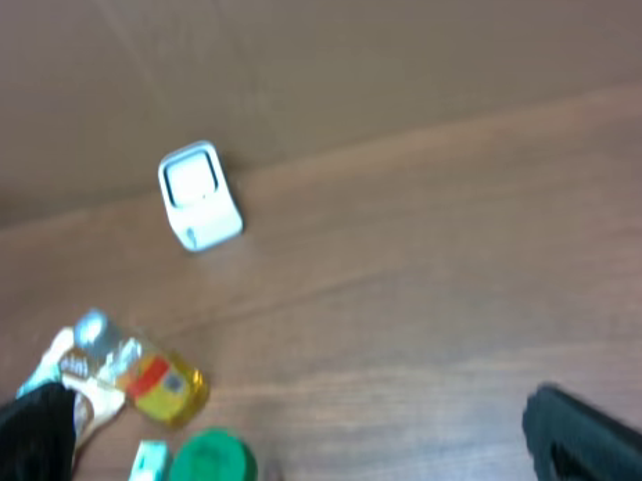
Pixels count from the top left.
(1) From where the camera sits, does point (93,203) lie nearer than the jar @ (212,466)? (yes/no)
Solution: no
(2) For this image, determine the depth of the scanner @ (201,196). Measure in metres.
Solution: The camera is 0.605 metres from the scanner @ (201,196).
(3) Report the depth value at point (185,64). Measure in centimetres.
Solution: 60.8 centimetres from the camera.
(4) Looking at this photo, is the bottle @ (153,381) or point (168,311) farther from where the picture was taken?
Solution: Point (168,311) is farther.
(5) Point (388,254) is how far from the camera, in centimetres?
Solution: Estimated at 53.4 centimetres.
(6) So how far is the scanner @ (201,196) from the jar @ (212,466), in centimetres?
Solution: The distance is about 36.2 centimetres.
